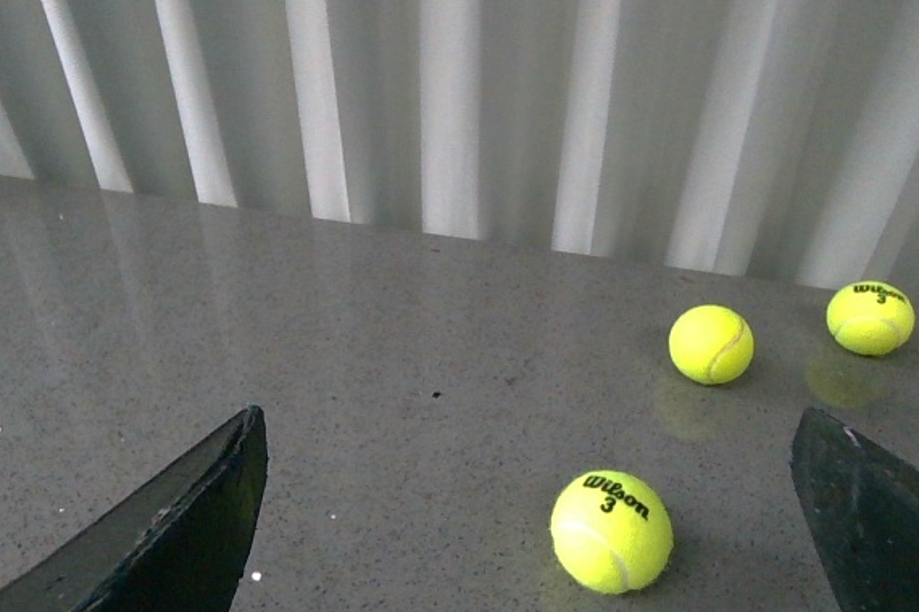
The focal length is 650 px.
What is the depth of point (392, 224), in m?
0.793
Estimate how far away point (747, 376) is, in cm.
55.9
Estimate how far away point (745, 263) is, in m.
0.706
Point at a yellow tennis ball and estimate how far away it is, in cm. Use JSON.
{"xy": [869, 313], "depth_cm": 58.1}
